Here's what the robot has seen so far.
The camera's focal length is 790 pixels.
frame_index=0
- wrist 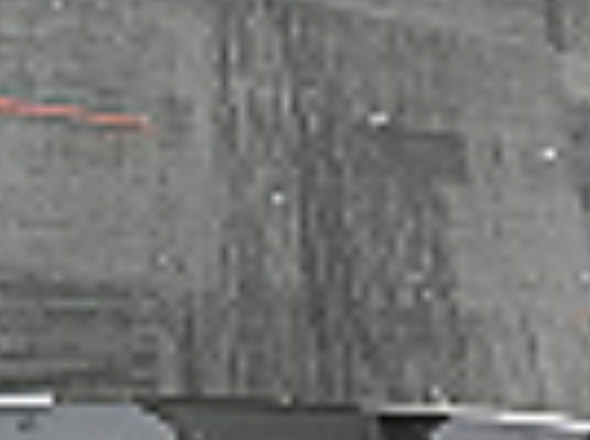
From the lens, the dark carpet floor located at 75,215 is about 0.778 m away.
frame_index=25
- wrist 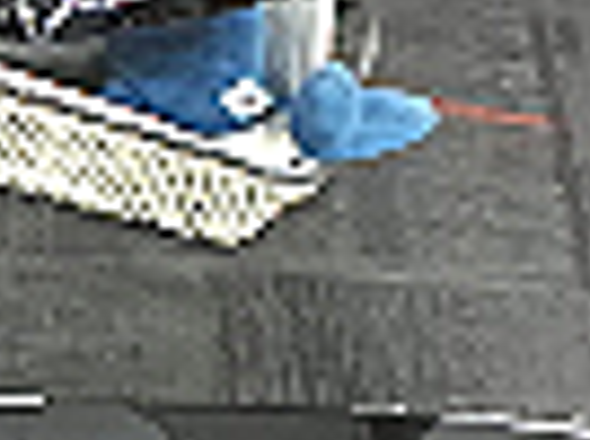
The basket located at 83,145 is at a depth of 0.679 m.
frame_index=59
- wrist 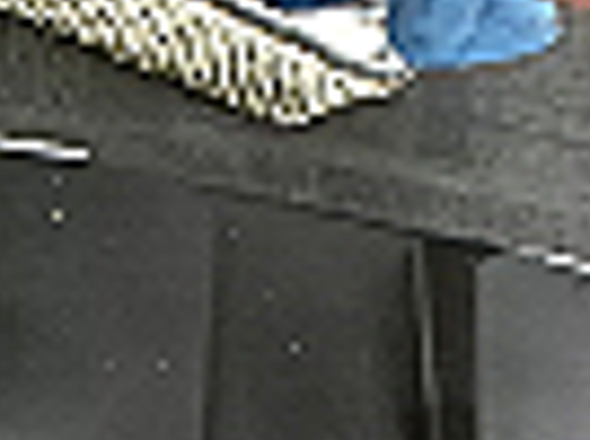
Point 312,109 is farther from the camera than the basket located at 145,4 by 0.137 m.
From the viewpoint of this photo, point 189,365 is 0.421 m away.
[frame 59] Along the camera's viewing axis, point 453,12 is 0.533 m out.
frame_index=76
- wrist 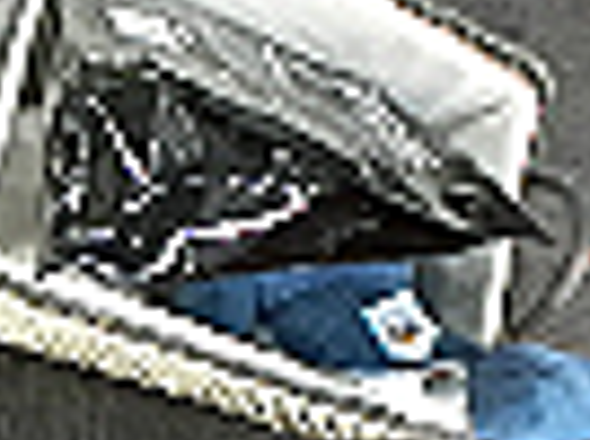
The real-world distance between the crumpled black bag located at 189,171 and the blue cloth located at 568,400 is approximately 0.221 m.
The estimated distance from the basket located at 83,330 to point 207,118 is 0.159 m.
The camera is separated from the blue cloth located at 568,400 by 0.418 m.
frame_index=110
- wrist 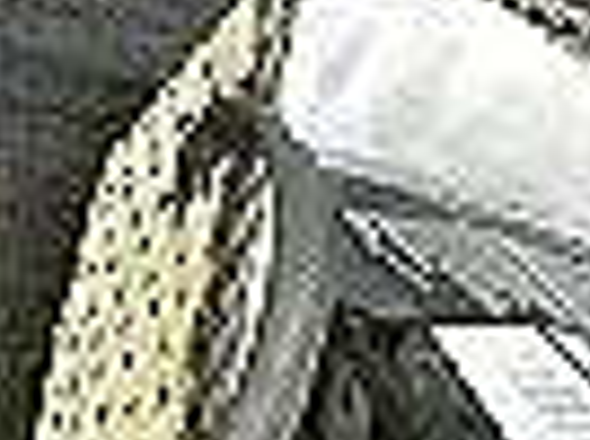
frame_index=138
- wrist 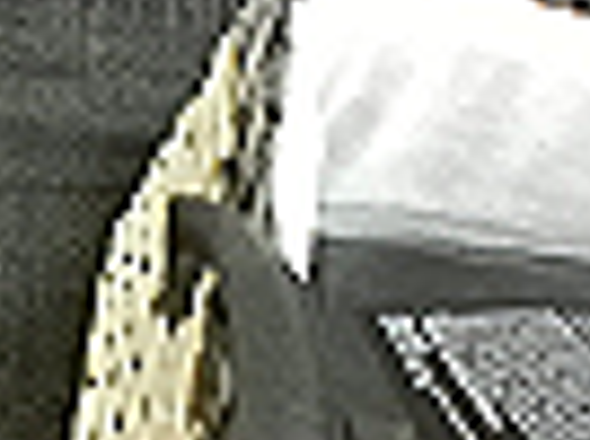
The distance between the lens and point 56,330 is 0.309 m.
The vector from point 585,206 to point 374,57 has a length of 0.105 m.
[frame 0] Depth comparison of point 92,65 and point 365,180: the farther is point 365,180.
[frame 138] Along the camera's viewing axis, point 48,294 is 0.313 m out.
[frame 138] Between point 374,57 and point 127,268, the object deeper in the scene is point 127,268.
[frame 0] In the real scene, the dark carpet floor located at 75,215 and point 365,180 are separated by 0.371 m, point to point.
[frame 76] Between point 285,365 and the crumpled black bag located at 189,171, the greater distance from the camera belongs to point 285,365.
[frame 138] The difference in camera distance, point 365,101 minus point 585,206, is -0.049 m.
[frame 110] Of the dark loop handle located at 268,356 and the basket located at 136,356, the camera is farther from the basket.
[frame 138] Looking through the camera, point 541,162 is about 0.264 m away.
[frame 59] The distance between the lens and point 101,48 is 0.691 m.
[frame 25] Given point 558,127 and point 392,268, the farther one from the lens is point 558,127.
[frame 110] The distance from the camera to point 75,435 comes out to 0.276 m.
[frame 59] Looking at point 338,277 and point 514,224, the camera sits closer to point 338,277.
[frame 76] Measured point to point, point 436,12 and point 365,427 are 0.292 m apart.
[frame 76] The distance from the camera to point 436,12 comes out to 0.598 m.
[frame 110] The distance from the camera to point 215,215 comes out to 0.228 m.
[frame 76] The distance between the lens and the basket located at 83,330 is 0.460 m.
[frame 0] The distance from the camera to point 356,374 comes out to 0.888 m.
